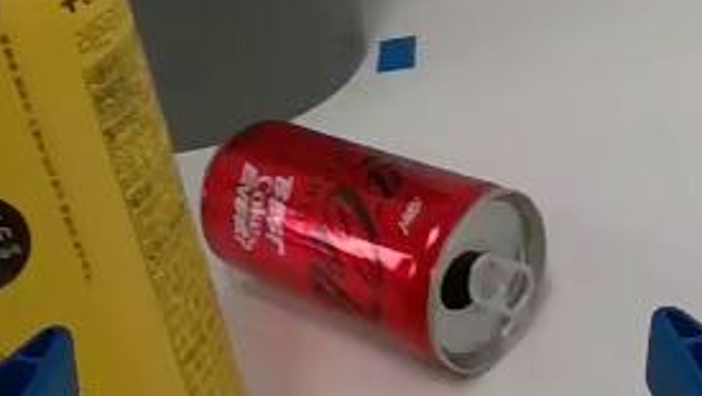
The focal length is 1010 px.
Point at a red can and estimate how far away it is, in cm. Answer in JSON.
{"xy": [455, 272], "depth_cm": 27.4}
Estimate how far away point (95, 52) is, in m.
0.175
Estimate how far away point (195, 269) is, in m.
0.206
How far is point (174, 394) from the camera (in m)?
0.199
